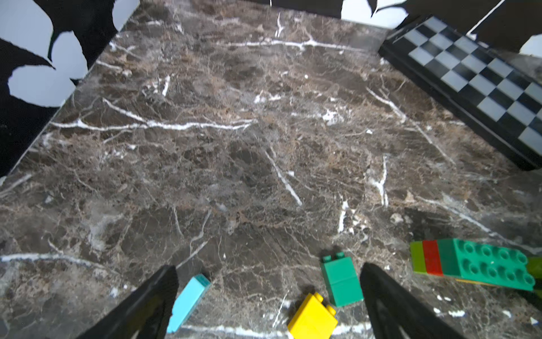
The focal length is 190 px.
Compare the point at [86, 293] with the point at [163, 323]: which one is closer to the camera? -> point at [163, 323]
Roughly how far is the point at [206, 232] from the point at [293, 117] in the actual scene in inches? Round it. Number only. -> 8
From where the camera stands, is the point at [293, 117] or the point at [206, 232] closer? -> point at [206, 232]
